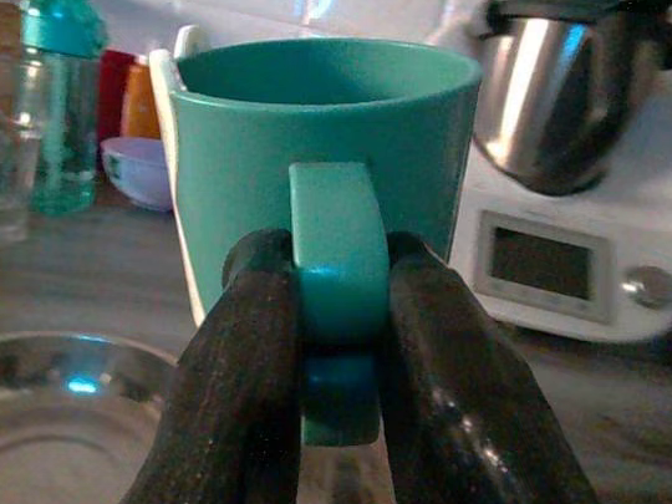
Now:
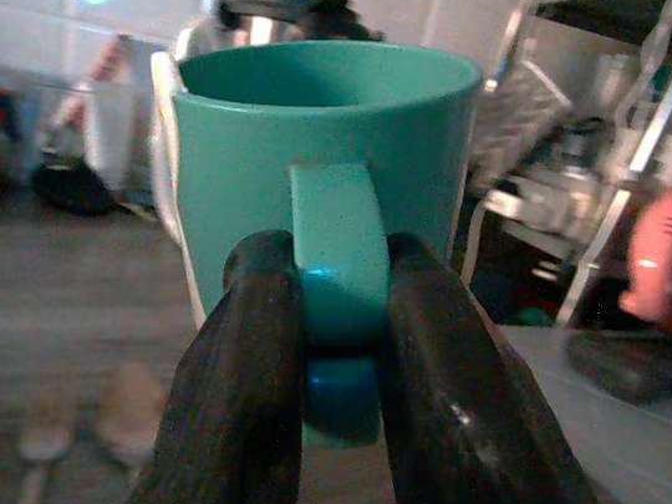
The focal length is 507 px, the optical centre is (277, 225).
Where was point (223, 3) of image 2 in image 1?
[493, 4]
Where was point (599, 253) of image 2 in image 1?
out of view
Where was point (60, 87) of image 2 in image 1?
hidden
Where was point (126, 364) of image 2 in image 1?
hidden
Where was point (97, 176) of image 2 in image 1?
hidden
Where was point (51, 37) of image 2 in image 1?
hidden
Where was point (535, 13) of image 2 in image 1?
out of view
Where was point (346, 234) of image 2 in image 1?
moved
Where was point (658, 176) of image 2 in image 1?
out of view
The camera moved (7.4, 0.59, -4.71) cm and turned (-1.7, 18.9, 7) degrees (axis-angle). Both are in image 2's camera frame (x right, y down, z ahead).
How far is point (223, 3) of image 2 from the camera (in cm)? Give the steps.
Match in image 1: (493, 4)
Lens distortion: small
Without the rotation = (493, 4) rotated by (1.7, -18.9, -7) degrees = (289, -11)
Disparity in x = 289 - 223 = 66 px
Pixels from centre = 289 - 277 = 12 px
Depth = (focal length * move right - pixels from centre * move ahead) / disparity = (507 * 7.4 - 12 * (-4.71)) / 66 = (3751.8 - (-56.52)) / 66 = 3808.32 / 66 = 57.7 cm
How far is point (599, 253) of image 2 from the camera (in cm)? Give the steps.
Match in image 1: out of view, so can't triangulate
Depth: about 58.8 cm
